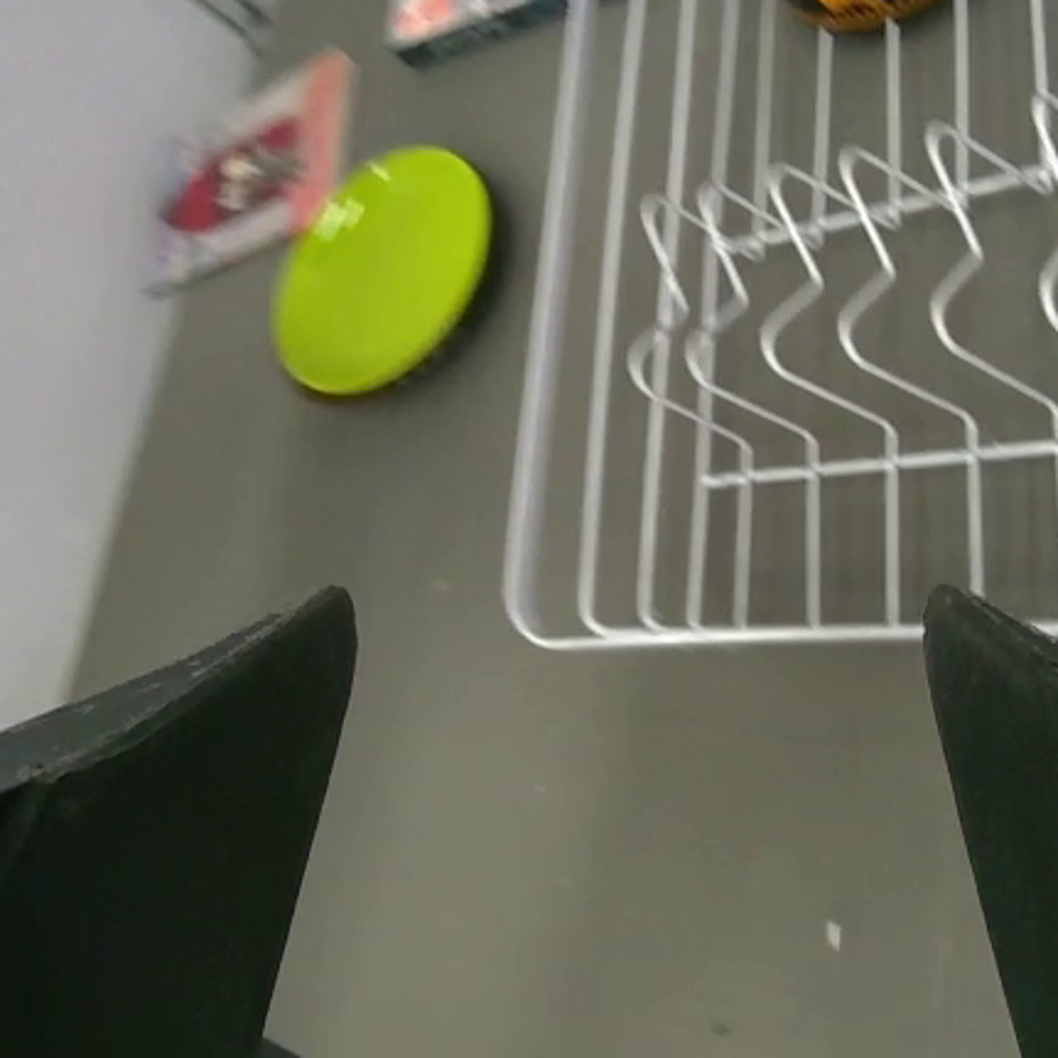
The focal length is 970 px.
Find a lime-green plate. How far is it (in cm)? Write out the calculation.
Pixel: (381, 278)
Edge pixels: (301, 381), (469, 166)
Apparent span = sqrt((469 - 301)^2 + (381 - 166)^2) = 273 px
True span ≈ 15.0 cm
Depth = focal length * true span / apparent span = 970 * 15.0 / 273 = 53.3 cm
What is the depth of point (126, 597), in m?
0.621
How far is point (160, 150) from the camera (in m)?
0.761
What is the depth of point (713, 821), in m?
0.377
